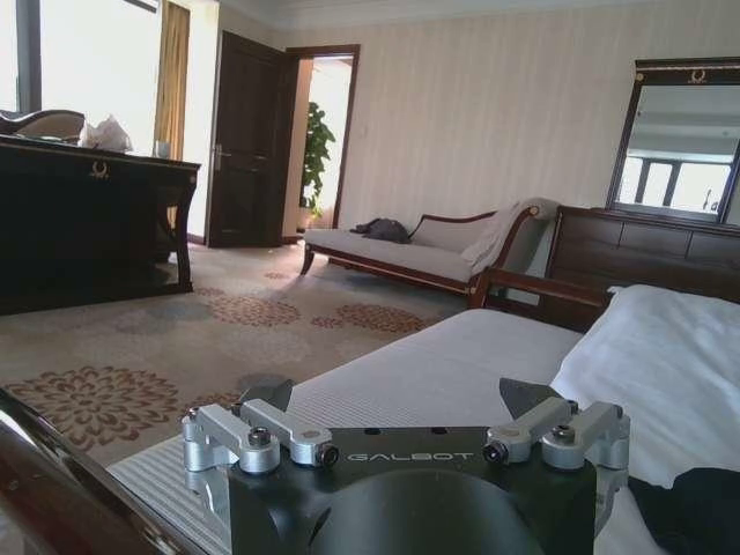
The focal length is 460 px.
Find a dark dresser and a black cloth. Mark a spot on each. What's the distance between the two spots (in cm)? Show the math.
Dark dresser: pixel (94, 220), depth: about 262.7 cm
Black cloth: pixel (384, 230), depth: about 386.8 cm
Gap in the image plane: about 171.6 cm
Depth gap = 386.8 - 262.7 = 124.1 cm
Total distance = sqrt(gap in the image plane^2 + depth gap^2) = sqrt(171.6^2 + 124.1^2) = 211.8 cm
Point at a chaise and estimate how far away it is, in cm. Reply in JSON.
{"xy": [448, 253], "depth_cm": 340.8}
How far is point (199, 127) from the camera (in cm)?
435.1
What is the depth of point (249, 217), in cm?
482.6
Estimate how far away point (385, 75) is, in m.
4.13
